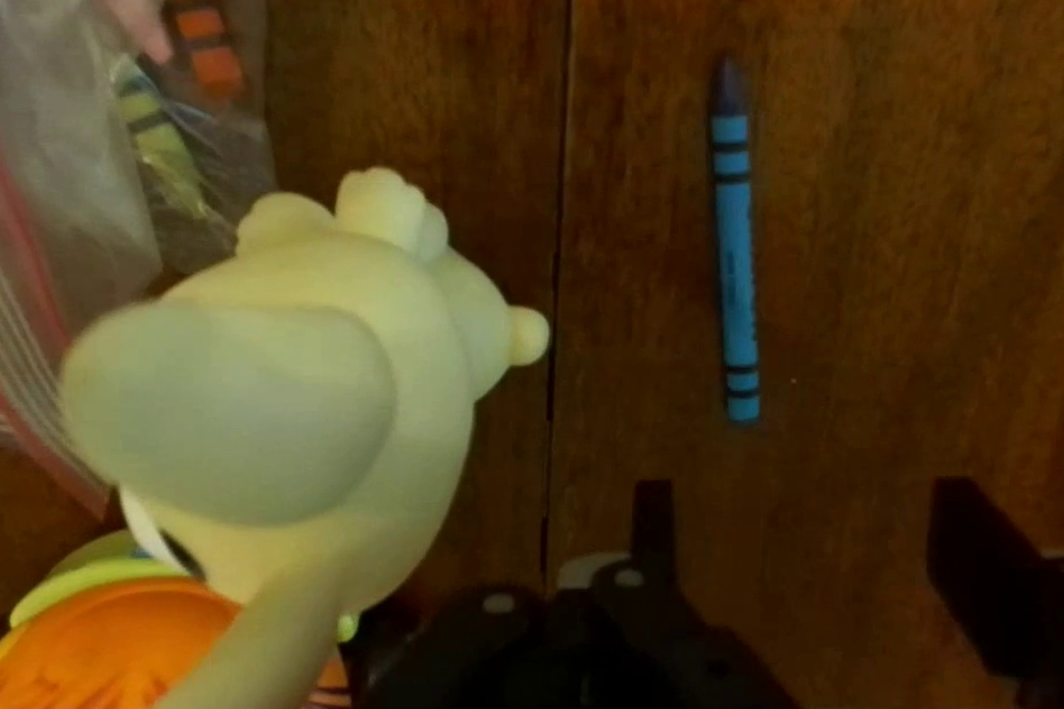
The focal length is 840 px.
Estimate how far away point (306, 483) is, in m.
0.109
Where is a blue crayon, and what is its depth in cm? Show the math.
Location: (736, 252)
Edges: (726, 61), (742, 423)
Size in the image = sqrt((742 - 726)^2 + (423 - 61)^2) = 362 px
True size ≈ 8.6 cm
Distance from the camera = focal length * true size / size in the image = 840 * 8.6 / 362 = 20.0 cm
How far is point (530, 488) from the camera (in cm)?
22.1
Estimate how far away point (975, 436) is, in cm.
22.9
